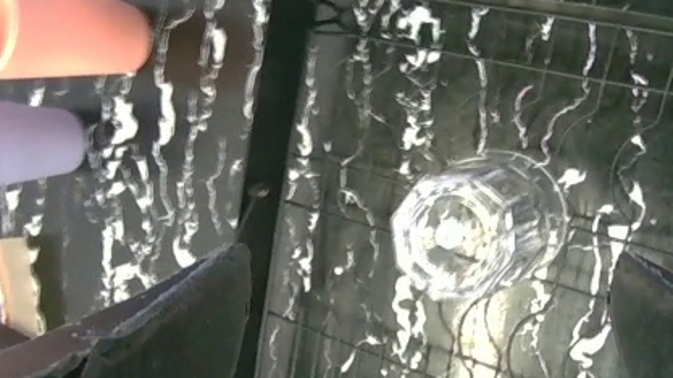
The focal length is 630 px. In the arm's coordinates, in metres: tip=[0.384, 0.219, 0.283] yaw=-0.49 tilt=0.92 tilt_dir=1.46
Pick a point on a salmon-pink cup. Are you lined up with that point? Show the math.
Salmon-pink cup: pixel (16, 25)
Where the gripper would land if lowered straight down: (616, 196)
Error right in the image ≈ -0.378 m
Error up in the image ≈ 0.117 m
Image right, in the arm's axes = (cos(yaw), sin(yaw)) = (cos(-0.49), sin(-0.49)) = (0.882, -0.471)
Image up, in the arm's axes = (-sin(yaw), cos(yaw)) = (0.471, 0.882)
Move = error right * image right + error up * image up = -0.378 * (0.882, -0.471) + 0.117 * (0.471, 0.882) = (-0.278, 0.281) m
Target = tip + move = (0.384, 0.219) + (-0.278, 0.281) = (0.106, 0.500) m
Distance to move = sqrt((-0.278)^2 + 0.281^2) = 0.395 m
Lined up (within 0.02 m)? 0.395 >= 0.02, so no
